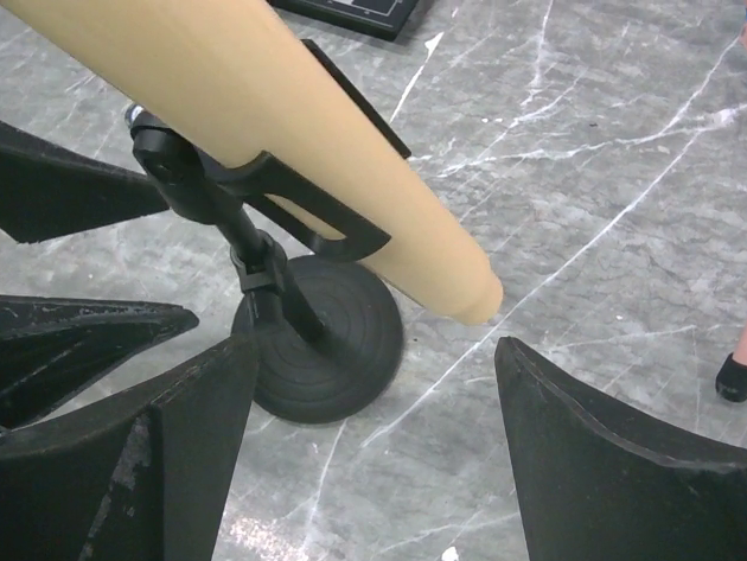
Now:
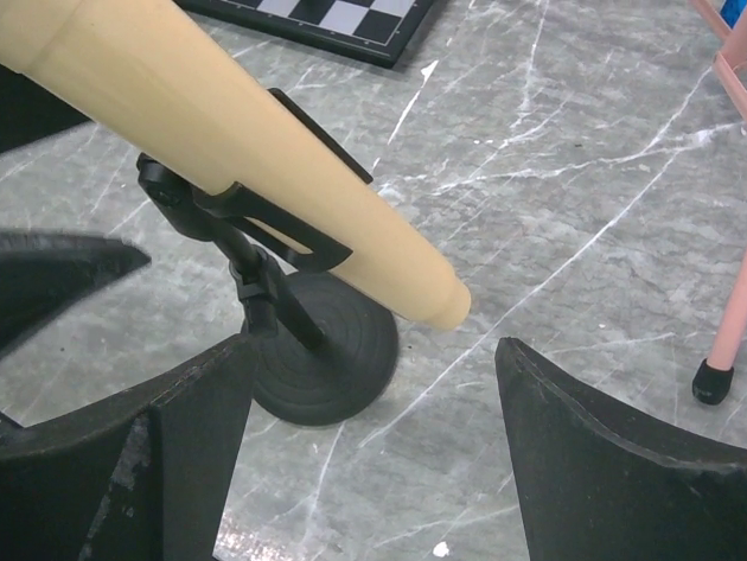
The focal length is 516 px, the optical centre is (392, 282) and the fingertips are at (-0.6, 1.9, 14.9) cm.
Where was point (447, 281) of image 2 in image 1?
[482, 271]
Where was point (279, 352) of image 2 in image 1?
[276, 346]
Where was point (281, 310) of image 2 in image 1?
[286, 302]
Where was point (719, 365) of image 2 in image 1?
[746, 360]
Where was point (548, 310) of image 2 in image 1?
[562, 300]
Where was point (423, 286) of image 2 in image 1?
[459, 276]
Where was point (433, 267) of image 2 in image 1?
[469, 255]
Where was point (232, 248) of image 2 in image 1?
[237, 233]
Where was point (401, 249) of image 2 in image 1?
[438, 235]
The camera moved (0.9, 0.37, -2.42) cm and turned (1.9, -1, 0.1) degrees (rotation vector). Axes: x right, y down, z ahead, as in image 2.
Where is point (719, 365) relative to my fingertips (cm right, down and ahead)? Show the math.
Match in image 1: (746, 360)
Lens distortion: small
With the camera's turn undone = (746, 360) rotated by (-1.9, 1, -0.1) degrees = (762, 378)
Shift in x = 762 - 719 = 43 px
Pixels from centre = 762 - 392 = 370 px
Depth = (focal length * move right - pixels from centre * move ahead) / shift = (516 * 0.9 - 370 * (-2.42)) / 43 = (464.4 - (-895.4)) / 43 = 1359.8 / 43 = 31.6 cm
Right of the camera: about 20.2 cm
Down from the camera: about 5.2 cm
Offset = (right, down, depth) - fingertips = (20.2, 5.2, 31.6) - (-0.6, 1.9, 14.9) = (20.8, 3.3, 16.7) cm
Would closing now pinch that exact spot? no
